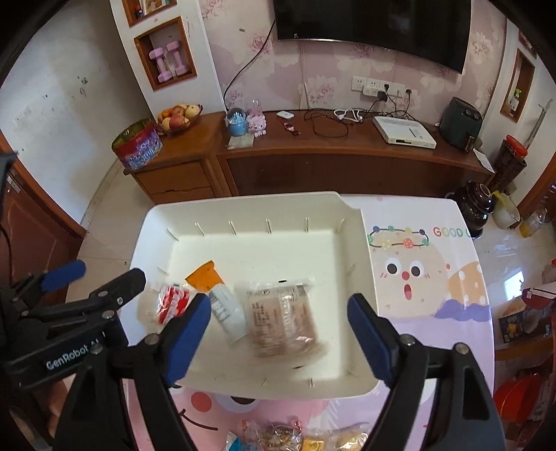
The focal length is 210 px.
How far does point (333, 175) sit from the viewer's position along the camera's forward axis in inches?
41.44

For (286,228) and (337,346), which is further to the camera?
(286,228)

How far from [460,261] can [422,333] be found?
0.520 ft

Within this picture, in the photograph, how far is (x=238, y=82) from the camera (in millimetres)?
921

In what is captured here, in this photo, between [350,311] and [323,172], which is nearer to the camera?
[350,311]

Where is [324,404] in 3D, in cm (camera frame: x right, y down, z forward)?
(6.0, 21.6, 21.0)

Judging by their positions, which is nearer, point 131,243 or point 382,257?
point 382,257

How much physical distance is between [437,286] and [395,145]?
87.5cm

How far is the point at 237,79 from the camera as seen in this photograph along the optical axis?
903 mm

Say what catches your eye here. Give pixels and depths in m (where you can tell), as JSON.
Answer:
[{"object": "small sweets", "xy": [278, 430]}, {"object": "table", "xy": [434, 312], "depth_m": 0.247}, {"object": "clear cake packet", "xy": [281, 319]}]

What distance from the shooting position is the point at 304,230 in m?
0.333

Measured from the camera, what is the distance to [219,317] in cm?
26.9

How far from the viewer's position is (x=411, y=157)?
0.857 meters

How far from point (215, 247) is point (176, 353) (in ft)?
0.905

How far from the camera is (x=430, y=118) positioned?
95.7cm

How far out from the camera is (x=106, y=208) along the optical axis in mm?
1400

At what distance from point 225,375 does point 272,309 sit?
12.0 cm

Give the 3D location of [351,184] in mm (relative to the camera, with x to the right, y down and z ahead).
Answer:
(403, -303, 1099)
